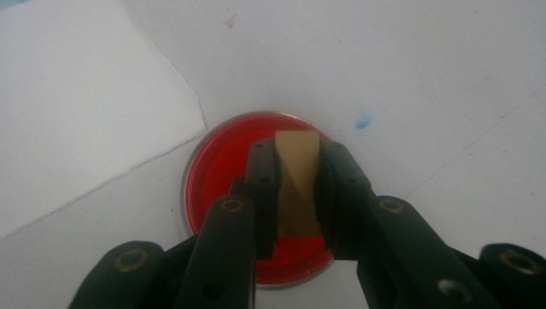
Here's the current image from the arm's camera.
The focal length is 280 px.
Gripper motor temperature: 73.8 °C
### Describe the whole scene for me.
The camera looks down at a pale surface with a few small coloured marks on it, including a blue smudge. A white, flat, straight-edged area fills the left side. In the middle, a dark gripper has a tan block between its fingers, over a round red object with a thin rim.

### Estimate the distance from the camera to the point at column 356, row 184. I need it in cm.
7.7 centimeters

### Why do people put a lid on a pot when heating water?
A lid keeps the heat in, so the water boils faster.

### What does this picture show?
A dark gripper is holding a tan block above a round red object on a pale surface.

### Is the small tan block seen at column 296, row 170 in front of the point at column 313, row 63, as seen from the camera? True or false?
true

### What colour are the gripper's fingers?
They are black or very dark grey.

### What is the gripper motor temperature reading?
73.8 °C

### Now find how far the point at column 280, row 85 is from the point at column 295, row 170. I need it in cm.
7.5 centimeters

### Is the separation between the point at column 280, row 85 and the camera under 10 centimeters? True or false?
false

